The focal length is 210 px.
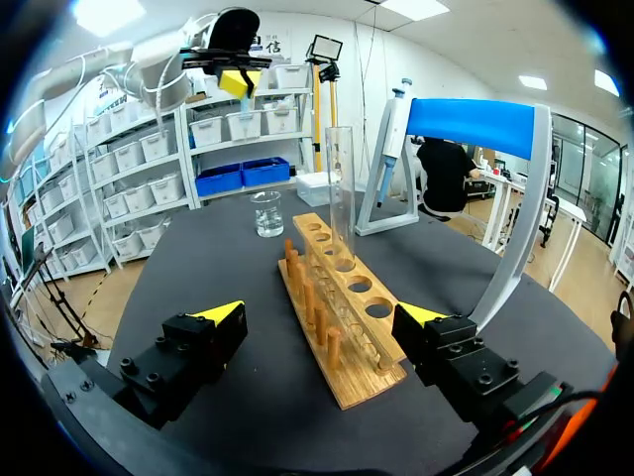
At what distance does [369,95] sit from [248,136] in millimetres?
1747

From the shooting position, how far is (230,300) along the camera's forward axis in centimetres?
26.7

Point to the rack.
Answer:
(349,308)

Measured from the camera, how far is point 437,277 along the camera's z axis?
11.22 inches

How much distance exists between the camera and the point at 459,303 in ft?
0.754

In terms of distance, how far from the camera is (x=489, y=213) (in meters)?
2.324

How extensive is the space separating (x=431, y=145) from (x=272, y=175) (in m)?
1.330

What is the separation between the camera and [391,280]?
0.293 meters

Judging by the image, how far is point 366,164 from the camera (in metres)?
2.636

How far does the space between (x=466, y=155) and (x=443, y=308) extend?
1524 mm

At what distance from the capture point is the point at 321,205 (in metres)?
0.577

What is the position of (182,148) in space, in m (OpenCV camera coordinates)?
(-1.160, -0.702, 1.370)

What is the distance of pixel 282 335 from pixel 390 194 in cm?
291.8

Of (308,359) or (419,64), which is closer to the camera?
(308,359)

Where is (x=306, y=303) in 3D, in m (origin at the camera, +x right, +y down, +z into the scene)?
(-0.014, 0.072, 0.201)

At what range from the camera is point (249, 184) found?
168.2cm

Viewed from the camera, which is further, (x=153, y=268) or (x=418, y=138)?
(x=418, y=138)

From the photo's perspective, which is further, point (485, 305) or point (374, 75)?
point (374, 75)
